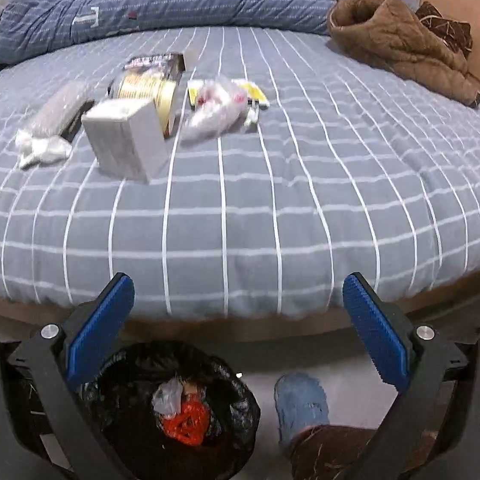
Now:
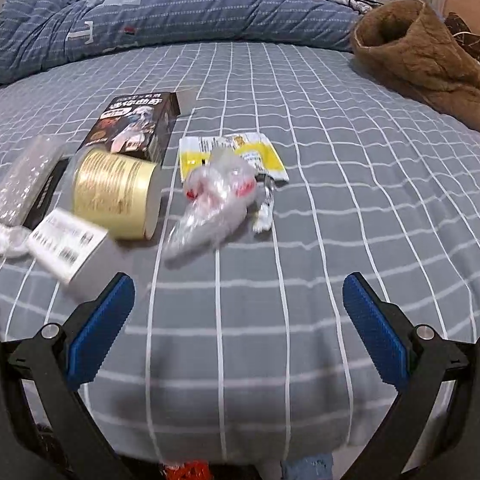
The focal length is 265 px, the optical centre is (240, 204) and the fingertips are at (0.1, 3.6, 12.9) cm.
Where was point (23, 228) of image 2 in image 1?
[60, 138]
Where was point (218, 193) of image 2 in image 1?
[220, 98]
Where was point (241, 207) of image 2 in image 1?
[236, 109]
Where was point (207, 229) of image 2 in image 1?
[212, 121]
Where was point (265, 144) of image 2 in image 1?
[252, 86]
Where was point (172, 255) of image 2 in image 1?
[187, 135]
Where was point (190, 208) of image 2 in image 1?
[200, 109]
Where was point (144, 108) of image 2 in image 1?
[160, 61]
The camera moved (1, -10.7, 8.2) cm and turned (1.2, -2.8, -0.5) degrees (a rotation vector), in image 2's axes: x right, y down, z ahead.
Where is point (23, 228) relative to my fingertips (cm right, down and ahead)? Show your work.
In image 1: (60, 138)
Lens distortion: too large to triangulate
Depth by eye ≈ 21.1 cm
Right of the camera ≈ -23.2 cm
Down from the camera ≈ 2.5 cm
Offset = (right, down, depth) − fingertips = (-23.2, 2.5, 21.1) − (0.1, 3.6, 12.9) = (-23.3, -1.1, 8.2) cm
Is that point where the fingertips would close? no
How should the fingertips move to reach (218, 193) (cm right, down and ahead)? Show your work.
In image 1: (220, 98)
Lens distortion: too large to triangulate
Depth by eye ≈ 20.7 cm
Right of the camera = (x − centre x) × depth / focal length = (218 − 240) × 20.7 / 265 = -1.7 cm
Down from the camera = (y − centre y) × depth / focal length = (193 − 204) × 20.7 / 265 = -0.9 cm
Offset = (right, down, depth) − fingertips = (-1.7, -0.9, 20.7) − (0.1, 3.6, 12.9) = (-1.8, -4.5, 7.8) cm
Is that point where the fingertips would close? no
